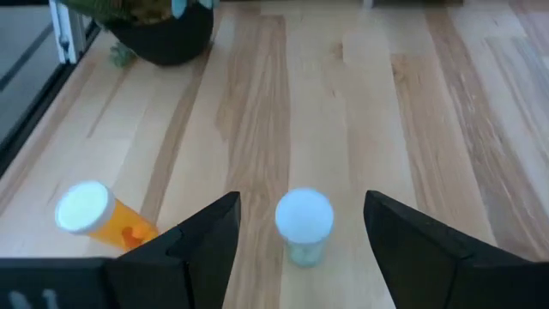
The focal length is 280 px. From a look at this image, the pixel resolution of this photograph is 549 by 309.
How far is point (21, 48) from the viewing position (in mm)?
310

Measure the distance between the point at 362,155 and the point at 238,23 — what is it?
20.8 centimetres

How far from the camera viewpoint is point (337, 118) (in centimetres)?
22.9

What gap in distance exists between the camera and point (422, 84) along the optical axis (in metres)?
0.241

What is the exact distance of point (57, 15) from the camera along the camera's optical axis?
0.919 feet

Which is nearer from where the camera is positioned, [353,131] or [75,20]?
[353,131]

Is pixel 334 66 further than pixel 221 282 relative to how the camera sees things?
Yes

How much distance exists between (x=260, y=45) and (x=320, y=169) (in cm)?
15.6

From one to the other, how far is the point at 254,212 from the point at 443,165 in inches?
5.52

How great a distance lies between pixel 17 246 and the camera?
0.624ft

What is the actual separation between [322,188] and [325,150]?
0.032m

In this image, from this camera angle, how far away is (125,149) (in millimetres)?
227

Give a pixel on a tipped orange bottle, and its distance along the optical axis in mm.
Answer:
[98, 217], 132 mm

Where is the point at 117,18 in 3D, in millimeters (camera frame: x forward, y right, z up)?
(220, -129, 110)

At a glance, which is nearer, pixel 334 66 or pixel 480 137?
pixel 480 137

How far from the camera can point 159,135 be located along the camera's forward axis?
0.765ft

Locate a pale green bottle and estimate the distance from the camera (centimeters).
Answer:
(304, 225), 12.2 centimeters

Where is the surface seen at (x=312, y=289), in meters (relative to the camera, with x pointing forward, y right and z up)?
(0.164, 0.020, -0.079)

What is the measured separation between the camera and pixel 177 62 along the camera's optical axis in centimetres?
26.7
